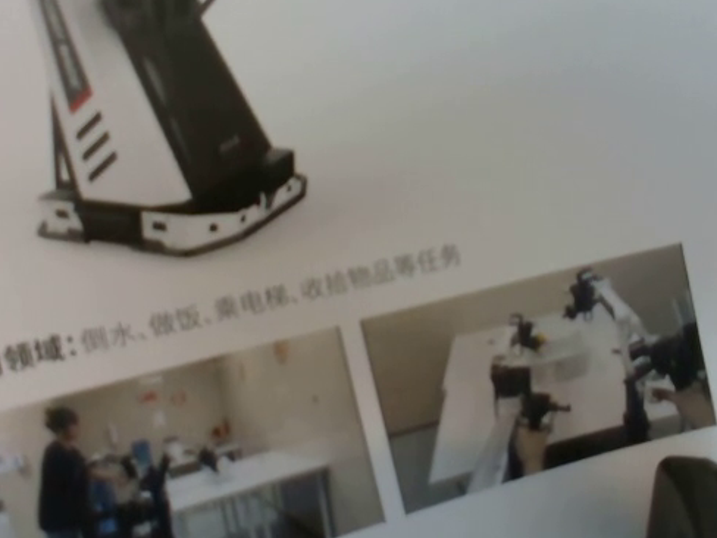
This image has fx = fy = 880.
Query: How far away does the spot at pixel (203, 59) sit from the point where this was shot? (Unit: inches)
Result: about 5 in
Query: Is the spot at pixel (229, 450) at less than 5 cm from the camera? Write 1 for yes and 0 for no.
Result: 0
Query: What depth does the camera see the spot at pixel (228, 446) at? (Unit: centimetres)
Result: about 11 cm
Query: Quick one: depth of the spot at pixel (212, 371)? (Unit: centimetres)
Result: about 11 cm
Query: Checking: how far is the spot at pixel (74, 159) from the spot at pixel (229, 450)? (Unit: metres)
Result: about 0.04 m
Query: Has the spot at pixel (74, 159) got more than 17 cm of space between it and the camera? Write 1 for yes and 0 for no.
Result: 0
